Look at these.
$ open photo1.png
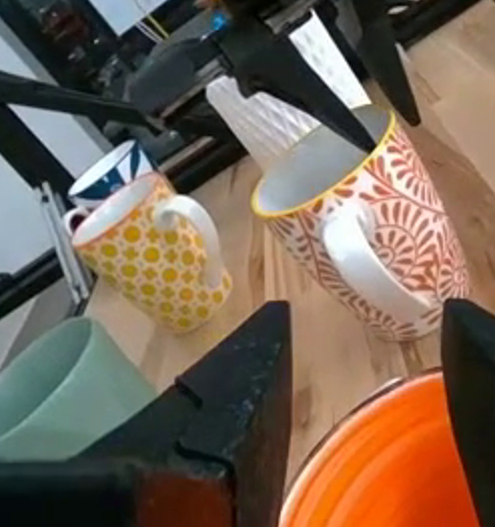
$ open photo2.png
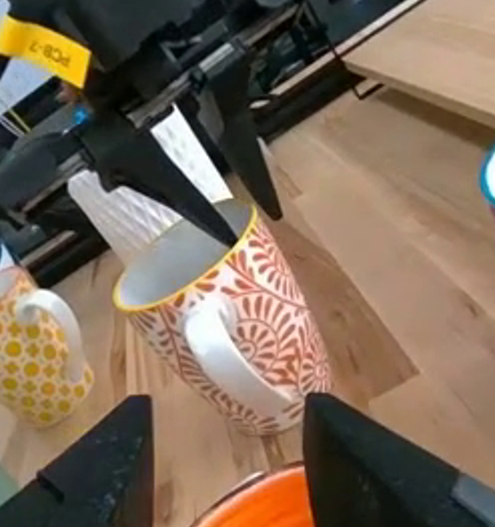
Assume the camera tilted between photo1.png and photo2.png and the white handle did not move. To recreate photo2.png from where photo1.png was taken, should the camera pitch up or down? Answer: up
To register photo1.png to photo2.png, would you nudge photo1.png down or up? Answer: down
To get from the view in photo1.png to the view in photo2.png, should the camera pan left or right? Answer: right
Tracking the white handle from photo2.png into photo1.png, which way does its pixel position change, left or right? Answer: right
